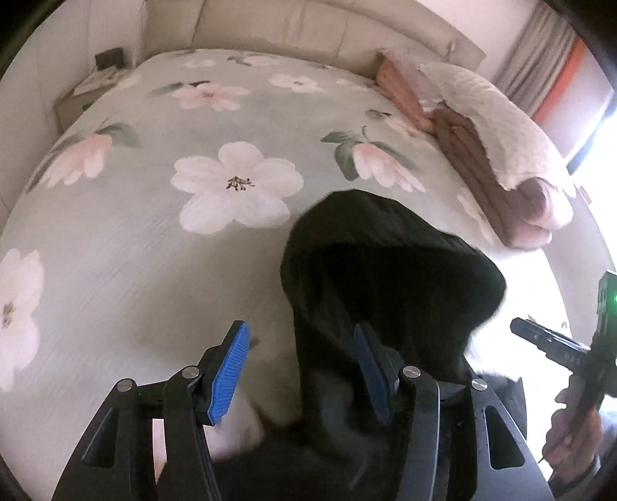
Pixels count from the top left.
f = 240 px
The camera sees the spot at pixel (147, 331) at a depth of 0.175 meters.
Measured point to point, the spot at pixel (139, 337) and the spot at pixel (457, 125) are 0.939 meters apart.
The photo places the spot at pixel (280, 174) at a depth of 0.328 meters.
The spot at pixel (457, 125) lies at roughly 0.576 meters from the camera.
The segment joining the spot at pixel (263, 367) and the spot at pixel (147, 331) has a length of 0.113 meters.
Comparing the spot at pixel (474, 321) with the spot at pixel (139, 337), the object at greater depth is the spot at pixel (474, 321).
